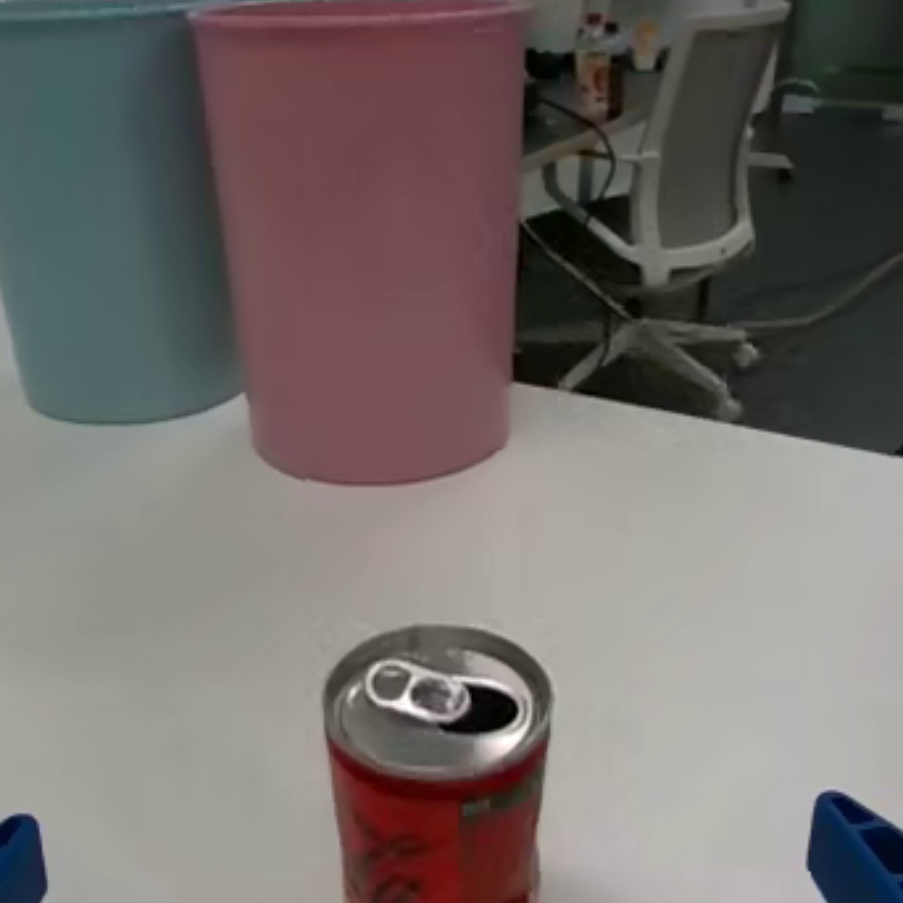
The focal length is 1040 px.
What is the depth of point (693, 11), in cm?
388.8
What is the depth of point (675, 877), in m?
0.32
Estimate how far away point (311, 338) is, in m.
0.50
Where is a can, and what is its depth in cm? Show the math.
Location: (438, 772)
Edge pixels: (340, 841), (535, 841)
Span in the image = 535 - 340 = 195 px
Physical span ≈ 4.4 cm
Depth = focal length · physical span / span in the image = 1040 · 4.4 / 195 = 23.5 cm
